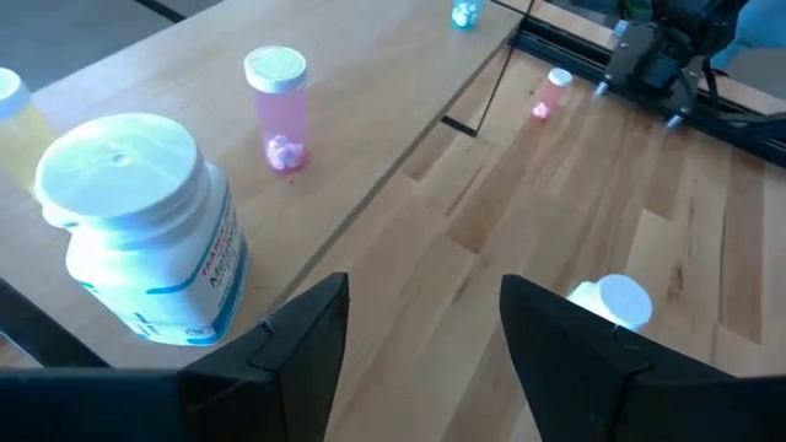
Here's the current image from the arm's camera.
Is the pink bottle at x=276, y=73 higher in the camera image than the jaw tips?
Yes.
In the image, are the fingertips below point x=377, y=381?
No.
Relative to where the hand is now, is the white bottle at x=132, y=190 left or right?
Left.
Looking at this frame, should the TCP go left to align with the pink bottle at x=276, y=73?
Yes.
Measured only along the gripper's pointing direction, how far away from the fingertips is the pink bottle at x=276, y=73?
8.8 cm.
